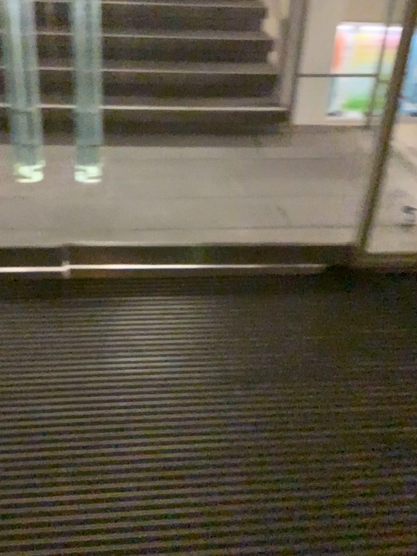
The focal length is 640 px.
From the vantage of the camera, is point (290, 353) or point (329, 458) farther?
point (290, 353)

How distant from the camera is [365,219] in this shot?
2.74 m

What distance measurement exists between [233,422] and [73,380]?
1.77 feet

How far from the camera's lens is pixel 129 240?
2.86 metres

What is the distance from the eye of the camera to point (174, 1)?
15.4 ft

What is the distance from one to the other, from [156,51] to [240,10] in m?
0.76

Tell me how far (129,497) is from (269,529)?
14.7 inches

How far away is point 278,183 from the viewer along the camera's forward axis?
3.61m

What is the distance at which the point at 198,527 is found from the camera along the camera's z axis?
1.62 m

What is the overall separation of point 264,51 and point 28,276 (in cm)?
294

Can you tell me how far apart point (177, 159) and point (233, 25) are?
4.90 ft

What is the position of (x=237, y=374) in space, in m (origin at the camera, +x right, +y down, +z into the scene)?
(0.10, 0.32, 2.15)

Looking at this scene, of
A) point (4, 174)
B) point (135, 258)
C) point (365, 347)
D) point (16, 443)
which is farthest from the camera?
point (4, 174)

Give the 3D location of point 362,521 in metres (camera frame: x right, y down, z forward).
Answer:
(0.40, 0.63, 1.68)

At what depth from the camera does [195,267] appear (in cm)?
272

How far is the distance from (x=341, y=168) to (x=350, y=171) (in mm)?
56

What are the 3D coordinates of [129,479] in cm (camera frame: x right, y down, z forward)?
(-22, 55, 173)

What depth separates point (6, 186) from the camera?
3.35m

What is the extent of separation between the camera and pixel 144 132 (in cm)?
418

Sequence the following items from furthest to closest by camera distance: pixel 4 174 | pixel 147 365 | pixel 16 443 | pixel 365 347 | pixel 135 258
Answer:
pixel 4 174
pixel 135 258
pixel 365 347
pixel 147 365
pixel 16 443

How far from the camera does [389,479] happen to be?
71.1 inches

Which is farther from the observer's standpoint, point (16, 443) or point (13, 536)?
point (16, 443)
